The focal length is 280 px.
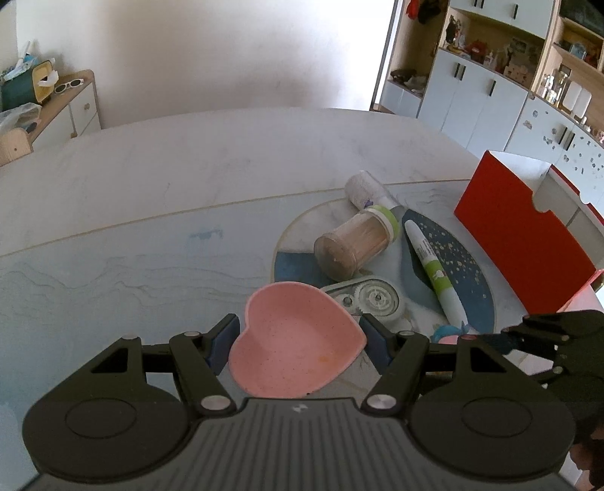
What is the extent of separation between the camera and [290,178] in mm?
371

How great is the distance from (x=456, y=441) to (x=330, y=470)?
0.088 feet

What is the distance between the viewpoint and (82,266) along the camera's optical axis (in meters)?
0.221

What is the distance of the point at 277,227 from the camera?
0.995 feet

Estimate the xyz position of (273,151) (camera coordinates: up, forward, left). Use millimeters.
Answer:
(163, 415, 48)

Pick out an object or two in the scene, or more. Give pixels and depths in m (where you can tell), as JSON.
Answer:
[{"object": "correction tape dispenser", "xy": [372, 300], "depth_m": 0.234}, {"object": "heart-shaped pink dish", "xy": [296, 342]}]

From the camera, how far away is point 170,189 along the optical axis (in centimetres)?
31.6

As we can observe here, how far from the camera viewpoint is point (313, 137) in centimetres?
47.3

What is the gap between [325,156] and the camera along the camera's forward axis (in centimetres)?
43.2

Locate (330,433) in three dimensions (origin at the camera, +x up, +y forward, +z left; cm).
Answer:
(-3.7, 5.0, -0.5)

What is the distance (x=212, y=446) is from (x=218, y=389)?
22 millimetres

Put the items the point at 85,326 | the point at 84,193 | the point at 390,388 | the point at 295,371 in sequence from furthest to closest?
the point at 84,193 > the point at 85,326 > the point at 295,371 > the point at 390,388

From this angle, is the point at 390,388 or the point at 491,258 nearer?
the point at 390,388

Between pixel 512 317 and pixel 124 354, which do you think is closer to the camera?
pixel 124 354

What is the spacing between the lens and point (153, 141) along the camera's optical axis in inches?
15.40

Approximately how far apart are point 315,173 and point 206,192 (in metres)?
0.160

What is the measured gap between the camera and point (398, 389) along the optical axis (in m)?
0.065

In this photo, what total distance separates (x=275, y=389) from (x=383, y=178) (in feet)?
1.220
